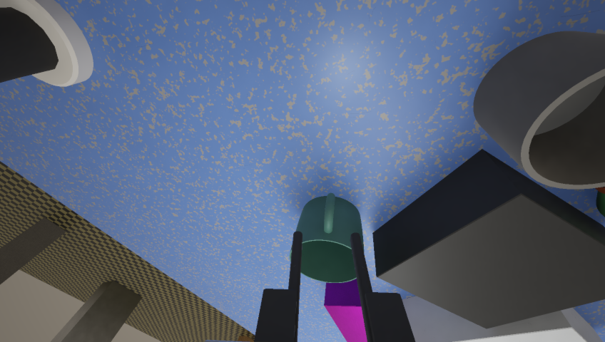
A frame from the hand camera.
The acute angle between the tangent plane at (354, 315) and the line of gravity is 90°.
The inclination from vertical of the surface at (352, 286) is 0°.
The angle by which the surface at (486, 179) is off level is 90°.
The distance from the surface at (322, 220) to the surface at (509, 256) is 18.2 centimeters.
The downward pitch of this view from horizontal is 52°.
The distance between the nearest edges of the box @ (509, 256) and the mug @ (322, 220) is 2.1 centimeters.
